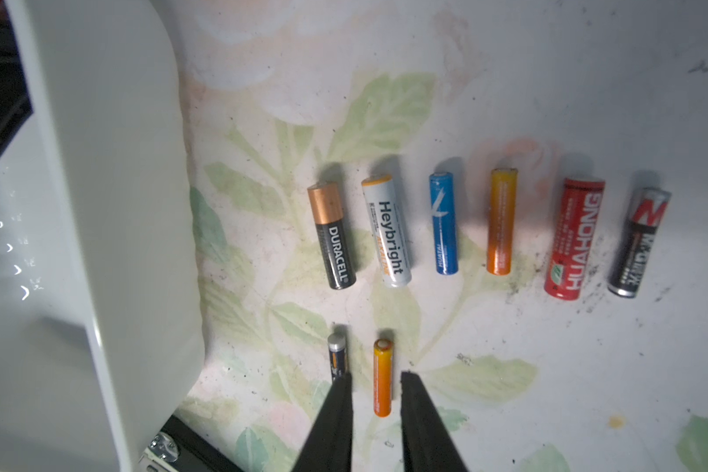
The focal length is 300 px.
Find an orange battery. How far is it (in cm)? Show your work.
Pixel: (382, 383)
Edge pixels: (381, 417), (383, 339)
Apparent size = sqrt((383 - 381)**2 + (417 - 339)**2) = 78 px
Actual size ~ 4.5 cm
Depth = focal length * actual size / apparent size = 300 * 4.5 / 78 = 17.3 cm
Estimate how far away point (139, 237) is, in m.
0.122
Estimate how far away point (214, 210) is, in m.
0.160
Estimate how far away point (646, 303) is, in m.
0.132
